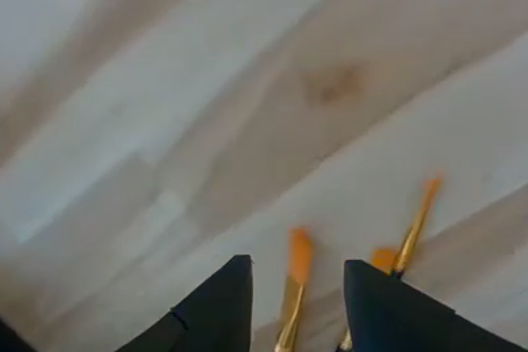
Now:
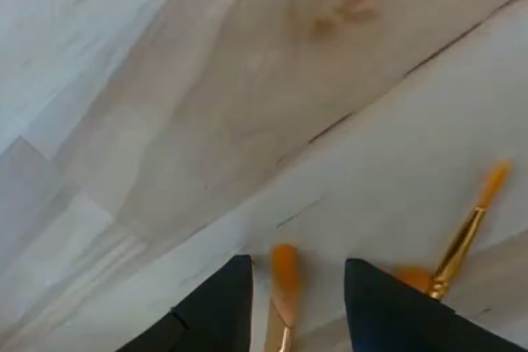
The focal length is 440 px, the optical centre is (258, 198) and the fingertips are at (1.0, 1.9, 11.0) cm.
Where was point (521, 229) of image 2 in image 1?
[451, 224]
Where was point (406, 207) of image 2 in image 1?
[377, 206]
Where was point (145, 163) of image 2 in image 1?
[211, 171]
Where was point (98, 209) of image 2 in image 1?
[177, 202]
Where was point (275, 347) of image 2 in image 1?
[292, 306]
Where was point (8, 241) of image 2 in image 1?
[110, 224]
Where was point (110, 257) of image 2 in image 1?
[179, 238]
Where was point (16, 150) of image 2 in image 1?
[130, 160]
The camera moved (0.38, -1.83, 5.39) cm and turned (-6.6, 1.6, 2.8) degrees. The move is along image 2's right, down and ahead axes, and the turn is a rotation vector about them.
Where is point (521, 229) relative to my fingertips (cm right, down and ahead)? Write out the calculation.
Same point in image 1: (451, 224)
Lens distortion: small
With the camera's turn undone = (451, 224) rotated by (6.6, -1.6, -2.8) degrees = (437, 164)
Parallax in x = 437 − 521 = -84 px
Pixels from centre = 437 − 258 = 179 px
Depth = (focal length × move right − pixels from centre × move ahead) / parallax = (440 × 0.38 − 179 × 5.39) / (-84) = (167.2 − 964.81) / (-84) = -797.61 / (-84) = 9.5 cm
Right of the camera = (x − centre x) × depth / focal length = (521 − 258) × 9.5 / 440 = 5.7 cm
Down from the camera = (y − centre y) × depth / focal length = (229 − 198) × 9.5 / 440 = 0.7 cm
From the fingertips = (right, down, depth) − fingertips = (5.7, 0.7, 9.5) − (1.0, 1.9, 11.0) = (4.7, -1.2, -1.5) cm
Is that point where the fingertips would close? maybe
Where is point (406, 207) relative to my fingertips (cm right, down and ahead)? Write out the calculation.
Same point in image 1: (377, 206)
Lens distortion: small
With the camera's turn undone = (377, 206) rotated by (6.6, -1.6, -2.8) degrees = (364, 150)
Parallax in y = 150 − 207 = -57 px
Pixels from centre = 150 − 198 = -48 px
Depth = (focal length × move down − pixels from centre × move ahead) / parallax = (440 × (-1.83) − (-48) × 5.39) / (-57) = (-805.2 − (-258.72)) / (-57) = -546.48 / (-57) = 9.6 cm
Right of the camera = (x − centre x) × depth / focal length = (406 − 258) × 9.6 / 440 = 3.2 cm
Down from the camera = (y − centre y) × depth / focal length = (207 − 198) × 9.6 / 440 = 0.2 cm
From the fingertips = (right, down, depth) − fingertips = (3.2, 0.2, 9.6) − (1.0, 1.9, 11.0) = (2.2, -1.7, -1.4) cm
Is that point where the fingertips would close? no
